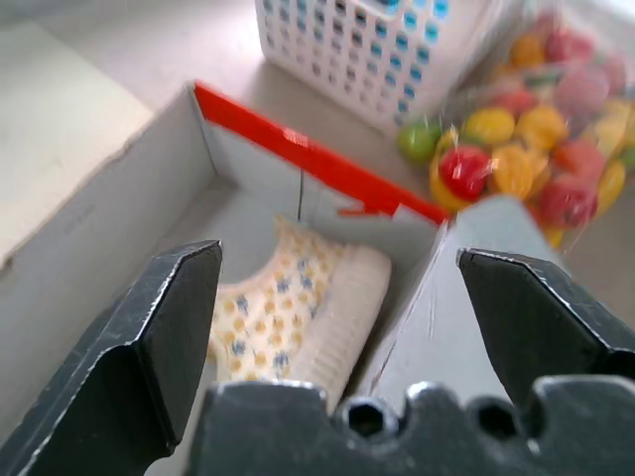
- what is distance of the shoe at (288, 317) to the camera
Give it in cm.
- Estimated at 21.3 cm.
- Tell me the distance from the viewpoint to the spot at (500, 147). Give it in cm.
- Looks like 24.4 cm.
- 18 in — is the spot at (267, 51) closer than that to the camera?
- yes
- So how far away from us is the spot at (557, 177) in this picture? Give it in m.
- The camera is 0.237 m from the spot at (557, 177).
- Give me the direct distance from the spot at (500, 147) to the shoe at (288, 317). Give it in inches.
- About 6.6 in.
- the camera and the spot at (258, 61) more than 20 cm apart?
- yes
